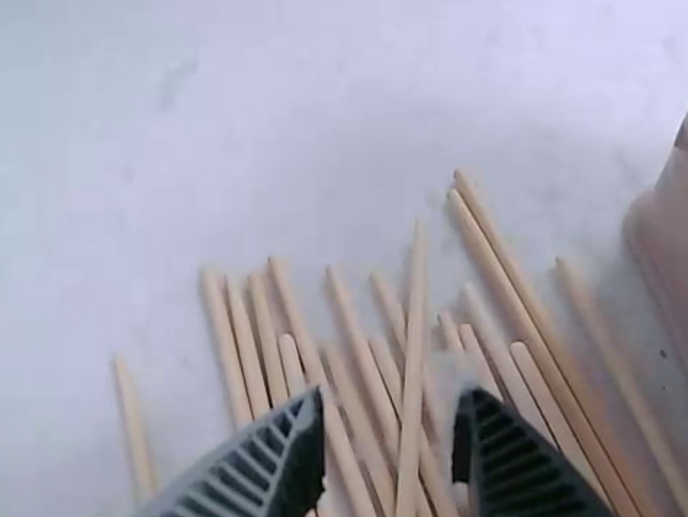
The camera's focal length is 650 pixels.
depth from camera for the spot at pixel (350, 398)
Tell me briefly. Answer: 20.5 cm or so.
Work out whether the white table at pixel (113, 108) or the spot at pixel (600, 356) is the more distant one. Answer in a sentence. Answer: The farther one is the white table at pixel (113, 108).
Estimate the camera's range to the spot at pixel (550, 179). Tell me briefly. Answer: 22.9 cm, roughly.
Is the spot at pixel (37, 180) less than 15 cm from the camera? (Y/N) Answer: N
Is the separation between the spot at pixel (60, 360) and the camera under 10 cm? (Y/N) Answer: N
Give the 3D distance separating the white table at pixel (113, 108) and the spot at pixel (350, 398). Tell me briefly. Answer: Best guess: 15.9 cm.
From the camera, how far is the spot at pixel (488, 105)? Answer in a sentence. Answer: It's 24.7 cm away.
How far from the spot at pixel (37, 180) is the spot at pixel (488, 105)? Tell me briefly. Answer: Around 17.7 cm, point to point.
